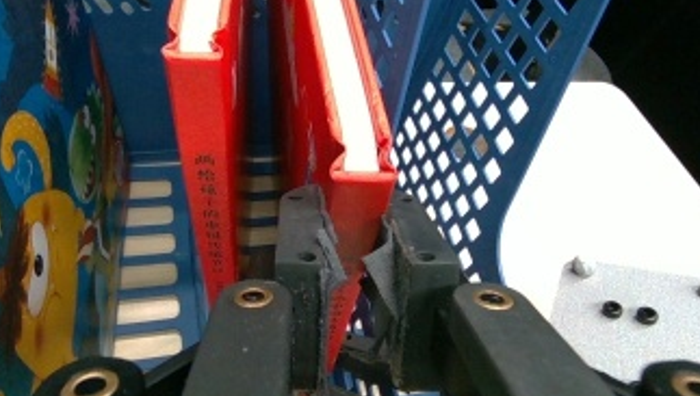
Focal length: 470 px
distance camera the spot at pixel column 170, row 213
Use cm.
33.6 centimeters
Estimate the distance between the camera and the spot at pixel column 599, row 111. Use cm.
55.3 centimeters
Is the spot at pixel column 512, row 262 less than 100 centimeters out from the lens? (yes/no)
Yes
